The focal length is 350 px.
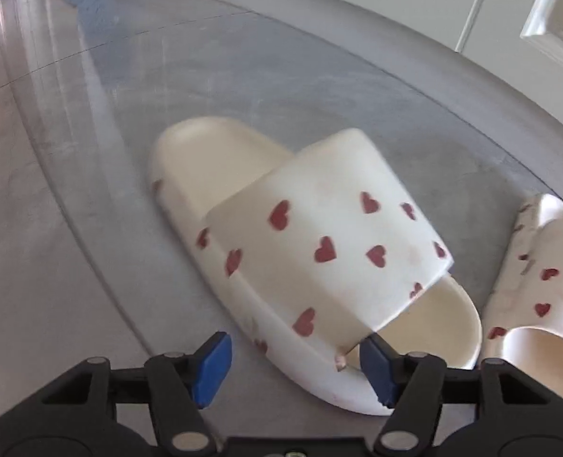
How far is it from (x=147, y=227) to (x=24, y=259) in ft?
0.354

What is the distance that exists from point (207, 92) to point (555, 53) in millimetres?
404

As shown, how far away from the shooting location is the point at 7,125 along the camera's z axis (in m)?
0.328

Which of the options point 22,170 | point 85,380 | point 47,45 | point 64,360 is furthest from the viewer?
point 47,45

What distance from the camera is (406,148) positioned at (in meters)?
0.368

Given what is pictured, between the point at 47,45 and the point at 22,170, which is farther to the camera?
the point at 47,45

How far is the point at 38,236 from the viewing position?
0.239 metres

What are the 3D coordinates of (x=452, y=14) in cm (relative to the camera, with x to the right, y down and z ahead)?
(20.2, -26.6, 33.7)

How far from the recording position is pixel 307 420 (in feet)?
0.596

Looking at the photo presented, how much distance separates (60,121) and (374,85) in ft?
1.324

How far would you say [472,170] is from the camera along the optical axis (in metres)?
0.364

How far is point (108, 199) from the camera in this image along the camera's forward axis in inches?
10.71

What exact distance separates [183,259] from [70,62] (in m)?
0.427

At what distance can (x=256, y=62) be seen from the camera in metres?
0.455

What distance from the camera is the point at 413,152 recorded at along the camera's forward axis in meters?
0.365

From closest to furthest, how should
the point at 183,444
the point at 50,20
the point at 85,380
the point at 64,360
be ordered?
1. the point at 183,444
2. the point at 85,380
3. the point at 64,360
4. the point at 50,20

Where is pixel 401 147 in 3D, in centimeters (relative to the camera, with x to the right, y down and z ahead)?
(13.0, -9.1, 36.7)

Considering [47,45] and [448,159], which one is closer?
[448,159]

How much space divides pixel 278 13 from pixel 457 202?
476 mm

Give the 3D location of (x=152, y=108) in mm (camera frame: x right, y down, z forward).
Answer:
(-144, -135, 360)

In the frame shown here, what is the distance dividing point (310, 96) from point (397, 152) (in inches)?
5.10

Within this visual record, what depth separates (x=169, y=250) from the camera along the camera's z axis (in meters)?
0.249
